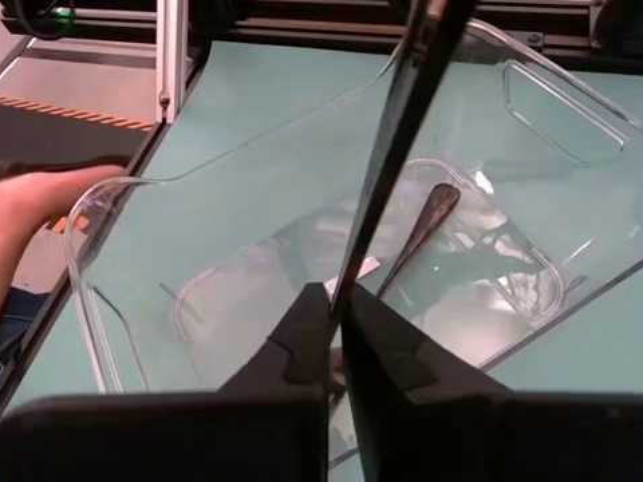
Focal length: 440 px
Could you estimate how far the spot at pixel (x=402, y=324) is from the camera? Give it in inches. It's roughly 3.3 inches from the lens.
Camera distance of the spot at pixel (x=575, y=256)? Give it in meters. 0.280 meters, roughly.
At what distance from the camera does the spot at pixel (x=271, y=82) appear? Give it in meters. Maybe 0.395 meters.
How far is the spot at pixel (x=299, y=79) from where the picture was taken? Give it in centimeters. It's about 39.3 centimeters away.
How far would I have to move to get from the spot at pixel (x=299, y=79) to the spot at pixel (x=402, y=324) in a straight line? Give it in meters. The distance is about 0.351 meters.
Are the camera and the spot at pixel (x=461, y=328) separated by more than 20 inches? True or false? False
